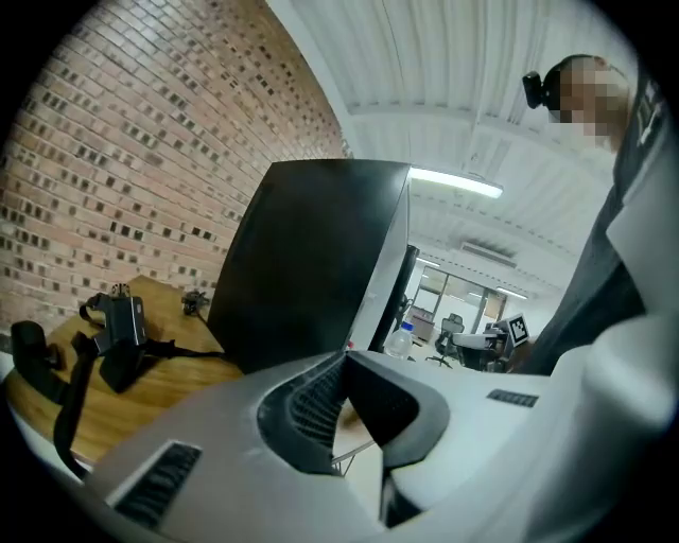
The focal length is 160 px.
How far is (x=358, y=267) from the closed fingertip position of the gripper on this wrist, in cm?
13.9

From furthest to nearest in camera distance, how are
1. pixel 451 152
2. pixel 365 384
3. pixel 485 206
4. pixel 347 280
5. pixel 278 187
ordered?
pixel 485 206 → pixel 451 152 → pixel 278 187 → pixel 347 280 → pixel 365 384

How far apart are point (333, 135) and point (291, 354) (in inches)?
78.31

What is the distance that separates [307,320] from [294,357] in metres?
0.066

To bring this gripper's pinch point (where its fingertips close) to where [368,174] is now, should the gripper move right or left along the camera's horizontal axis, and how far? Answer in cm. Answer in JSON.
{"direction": "right", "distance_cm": 4.1}

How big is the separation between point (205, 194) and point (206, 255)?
13.85 inches

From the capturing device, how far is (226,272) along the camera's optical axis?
32.7cm

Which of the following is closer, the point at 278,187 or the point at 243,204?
the point at 278,187

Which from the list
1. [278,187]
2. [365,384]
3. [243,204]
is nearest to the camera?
[365,384]

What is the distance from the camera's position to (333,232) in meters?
0.259

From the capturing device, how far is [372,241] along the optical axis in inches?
9.35

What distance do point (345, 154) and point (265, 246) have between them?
199.8 cm

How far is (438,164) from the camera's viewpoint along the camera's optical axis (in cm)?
187.1

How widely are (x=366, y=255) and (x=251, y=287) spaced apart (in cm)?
22.7

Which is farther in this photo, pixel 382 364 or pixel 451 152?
pixel 451 152

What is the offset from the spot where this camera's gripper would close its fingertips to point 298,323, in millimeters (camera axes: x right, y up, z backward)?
(-76, -33, -133)

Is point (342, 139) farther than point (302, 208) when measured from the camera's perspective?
Yes

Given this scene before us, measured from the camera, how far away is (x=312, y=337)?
231 millimetres

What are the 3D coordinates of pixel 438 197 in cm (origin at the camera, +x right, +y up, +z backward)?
(181.7, 135.4, -258.0)

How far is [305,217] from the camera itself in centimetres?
28.4

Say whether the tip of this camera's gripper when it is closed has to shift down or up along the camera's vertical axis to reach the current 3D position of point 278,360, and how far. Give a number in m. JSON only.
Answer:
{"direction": "down", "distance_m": 0.100}

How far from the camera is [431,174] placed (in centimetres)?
167.2

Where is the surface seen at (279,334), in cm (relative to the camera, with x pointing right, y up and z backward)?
(-10.4, -10.9, -24.9)

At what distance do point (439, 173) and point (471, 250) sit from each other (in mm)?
2681

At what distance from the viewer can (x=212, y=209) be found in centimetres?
74.8

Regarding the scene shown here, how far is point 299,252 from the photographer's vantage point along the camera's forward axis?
0.271 metres

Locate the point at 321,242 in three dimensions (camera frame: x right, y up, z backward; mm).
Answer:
(-32, 46, -262)
